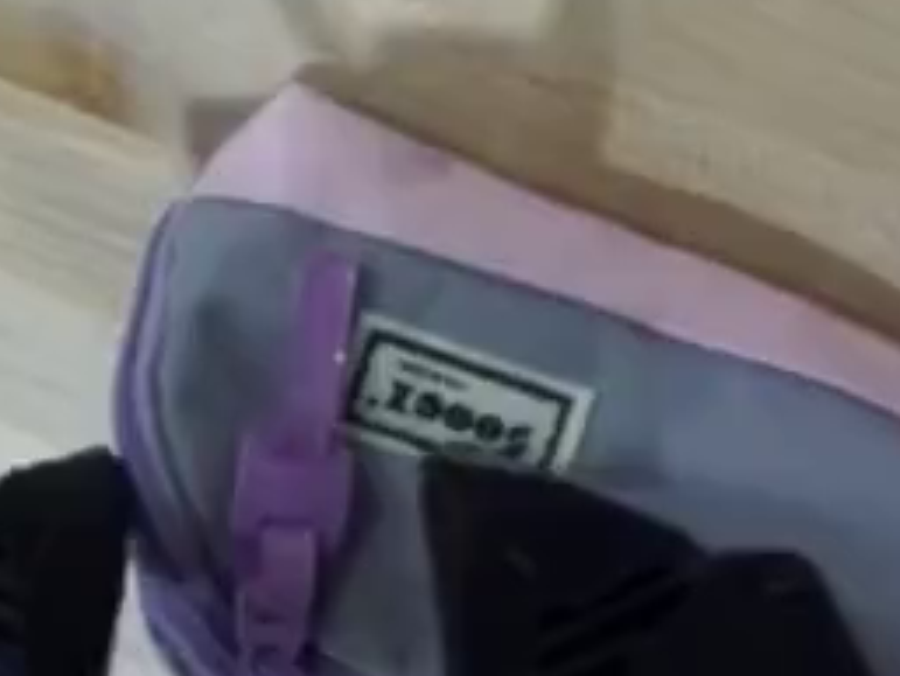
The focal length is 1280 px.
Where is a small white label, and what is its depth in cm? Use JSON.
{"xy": [446, 397], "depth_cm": 21.1}
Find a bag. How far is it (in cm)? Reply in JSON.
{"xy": [393, 313], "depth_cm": 21.2}
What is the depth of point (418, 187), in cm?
22.1
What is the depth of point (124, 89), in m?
0.25
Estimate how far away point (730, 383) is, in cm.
21.0
